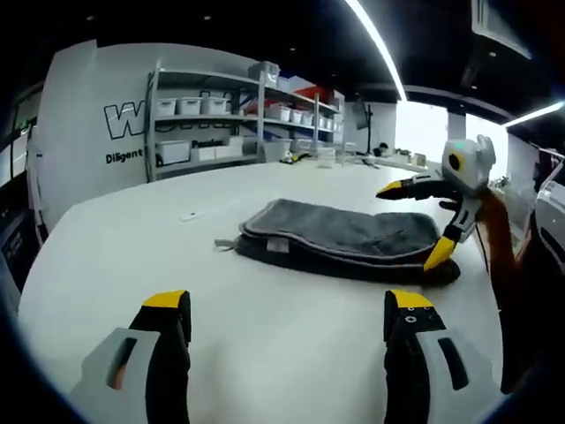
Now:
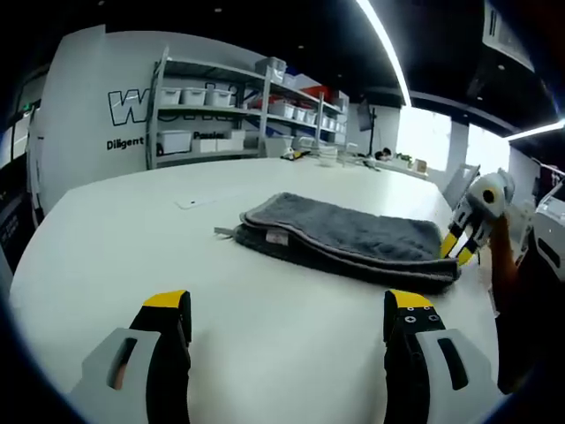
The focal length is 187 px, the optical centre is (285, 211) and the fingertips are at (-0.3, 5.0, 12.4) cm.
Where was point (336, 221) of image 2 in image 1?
[334, 223]
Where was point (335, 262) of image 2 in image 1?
[337, 264]
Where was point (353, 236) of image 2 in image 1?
[352, 236]
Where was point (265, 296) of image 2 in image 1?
[266, 304]
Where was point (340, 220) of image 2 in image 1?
[338, 222]
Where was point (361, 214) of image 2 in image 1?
[358, 214]
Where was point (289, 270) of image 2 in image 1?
[290, 277]
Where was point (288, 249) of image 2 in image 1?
[289, 256]
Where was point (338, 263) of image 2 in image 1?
[340, 265]
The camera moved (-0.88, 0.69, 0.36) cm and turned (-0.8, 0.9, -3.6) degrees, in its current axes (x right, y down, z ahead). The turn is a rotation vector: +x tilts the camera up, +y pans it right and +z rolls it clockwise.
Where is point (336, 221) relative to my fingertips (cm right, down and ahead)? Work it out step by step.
Match in image 1: (334, 223)
Lens distortion: small
Corrected for the turn = (334, 223) rotated by (0.8, -0.9, 3.6) degrees = (330, 223)
Shift in x = 330 - 336 = -6 px, too small to triangulate
Depth by eye: about 29.6 cm
Right of the camera = (x - centre x) * depth / focal length = (336 - 285) * 29.6 / 187 = 8.1 cm
Down from the camera = (y - centre y) * depth / focal length = (221 - 211) * 29.6 / 187 = 1.6 cm
Offset = (right, down, depth) - fingertips = (8.1, 1.6, 29.6) - (-0.3, 5.0, 12.4) = (8.4, -3.4, 17.2) cm
Is that point where the fingertips would close? no
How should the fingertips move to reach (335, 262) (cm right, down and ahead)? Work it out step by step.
Match in image 1: (337, 264)
Lens distortion: small
Corrected for the turn = (337, 264) rotated by (0.8, -0.9, 3.6) degrees = (330, 264)
Shift in x = 330 - 335 = -5 px, too small to triangulate
Depth by eye: about 21.6 cm
Right of the camera: about 6.1 cm
Down from the camera: about 6.3 cm
Offset = (right, down, depth) - fingertips = (6.1, 6.3, 21.6) - (-0.3, 5.0, 12.4) = (6.4, 1.3, 9.2) cm
Is that point where the fingertips would close? no
